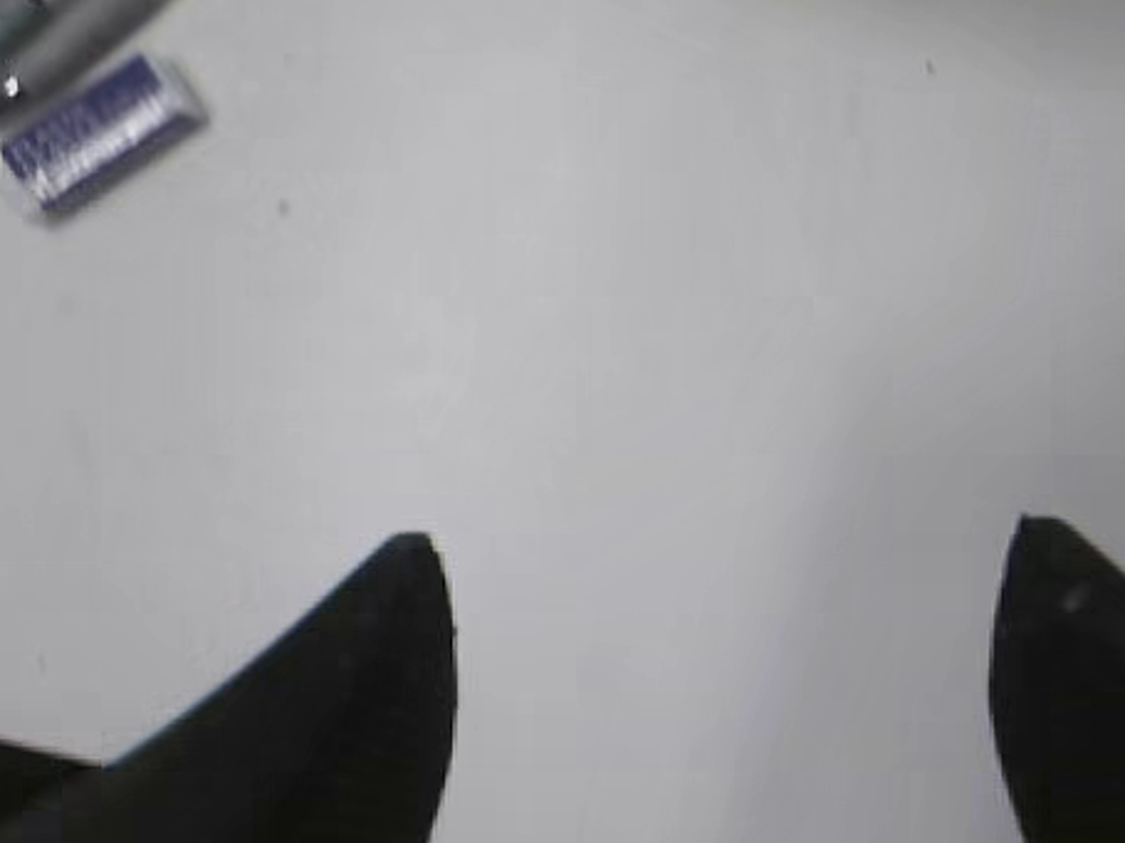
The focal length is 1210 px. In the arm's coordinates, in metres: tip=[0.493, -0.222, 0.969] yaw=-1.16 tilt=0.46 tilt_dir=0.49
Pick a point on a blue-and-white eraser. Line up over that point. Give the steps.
Blue-and-white eraser: pixel (92, 129)
Where the gripper would land: (742, 495)
Offset right in the picture ≈ -0.154 m
Offset up in the picture ≈ 0.089 m
Picture right, in the arm's axes = (cos(yaw), sin(yaw)) = (cos(-1.16), sin(-1.16)) = (0.399, -0.917)
Picture up, in the arm's axes = (-sin(yaw), cos(yaw)) = (0.917, 0.399)
Move = offset right * picture right + offset up * picture up = -0.154 * (0.399, -0.917) + 0.089 * (0.917, 0.399) = (0.020, 0.177) m
Goal = tip + move = (0.493, -0.222) + (0.020, 0.177) = (0.513, -0.045) m
Length of the move = sqrt(0.020^2 + 0.177^2) = 0.178 m
Lined up before the move (within 0.02 m)? 0.178 >= 0.02, so no
